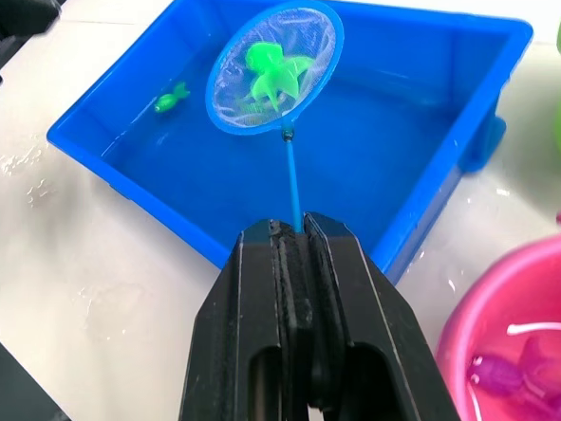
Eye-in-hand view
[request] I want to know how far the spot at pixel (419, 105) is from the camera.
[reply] 0.262 m
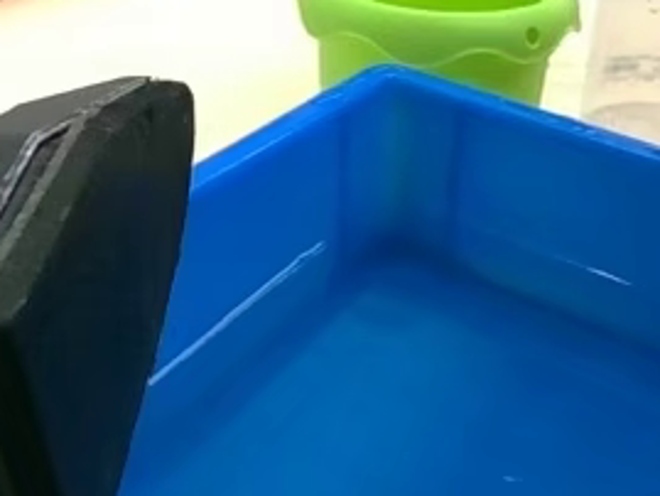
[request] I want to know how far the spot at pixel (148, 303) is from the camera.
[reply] 0.088 m
